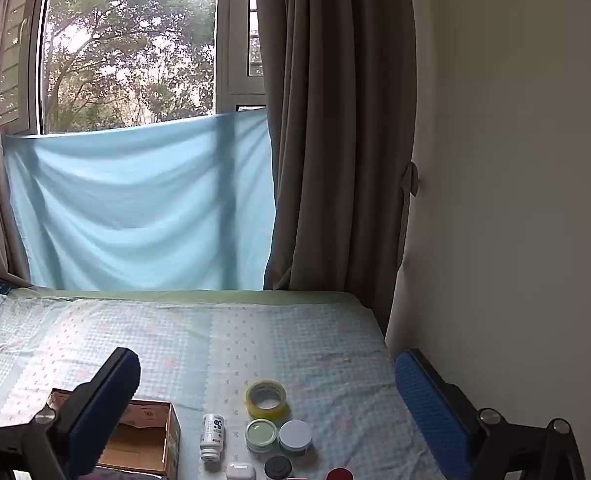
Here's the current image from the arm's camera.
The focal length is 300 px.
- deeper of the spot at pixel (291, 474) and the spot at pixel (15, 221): spot at pixel (15, 221)
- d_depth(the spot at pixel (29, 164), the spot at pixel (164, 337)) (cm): 13.0
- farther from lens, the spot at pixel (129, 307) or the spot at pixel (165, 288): spot at pixel (165, 288)
